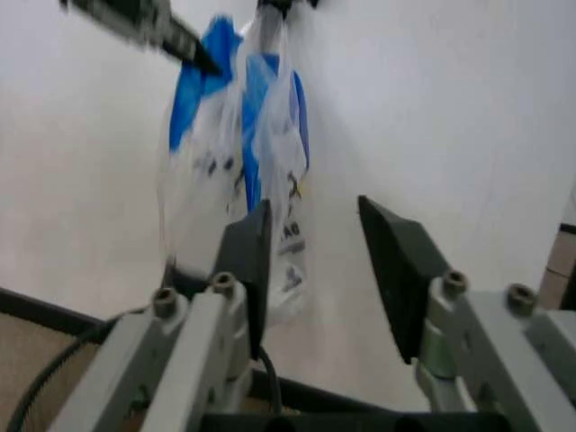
Measured from the camera, pixel (67, 174) is 61.8 centimetres away.
In the depth comparison of pixel (312, 330) and pixel (445, 98), the closer one is pixel (445, 98).
Pixel (526, 211) is at a depth of 47.8 centimetres.
Ranking pixel (479, 25) and pixel (66, 103) by depth, the farther comes out as pixel (66, 103).
